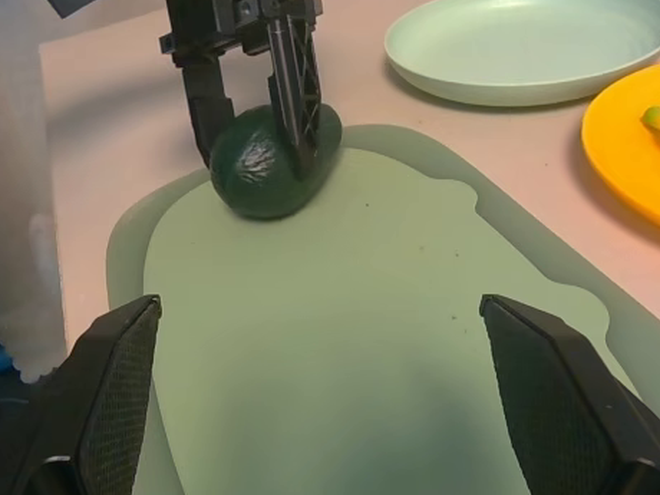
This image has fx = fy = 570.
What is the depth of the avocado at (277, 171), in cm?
31.5
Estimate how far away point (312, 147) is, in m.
0.307
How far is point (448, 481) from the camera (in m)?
0.200
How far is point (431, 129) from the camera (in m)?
0.377
